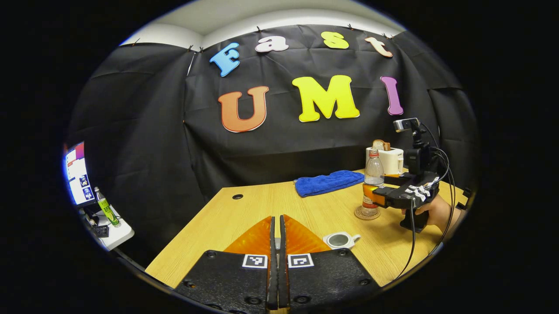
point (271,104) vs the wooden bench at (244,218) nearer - The wooden bench at (244,218)
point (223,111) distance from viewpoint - 71.5 cm
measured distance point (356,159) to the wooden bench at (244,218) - 64.3 cm
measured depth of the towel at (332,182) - 57.5 cm
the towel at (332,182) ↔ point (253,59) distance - 93.4 cm
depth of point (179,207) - 60.6 cm
